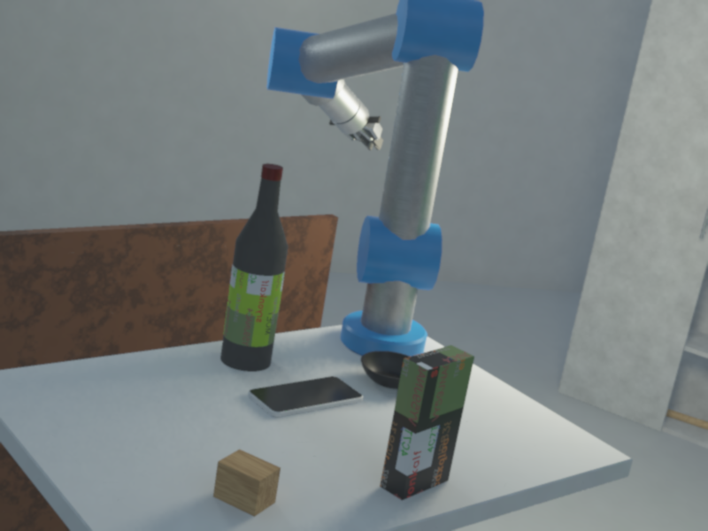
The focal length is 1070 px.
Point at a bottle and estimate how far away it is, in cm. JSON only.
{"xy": [257, 281], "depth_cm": 152.5}
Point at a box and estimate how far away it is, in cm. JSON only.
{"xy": [426, 420], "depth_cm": 126.9}
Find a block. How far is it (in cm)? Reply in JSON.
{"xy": [246, 482], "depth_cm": 120.2}
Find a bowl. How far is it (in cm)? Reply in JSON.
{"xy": [383, 367], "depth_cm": 164.1}
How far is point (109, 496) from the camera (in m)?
1.197
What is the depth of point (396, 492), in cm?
129.5
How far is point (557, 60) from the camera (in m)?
4.154
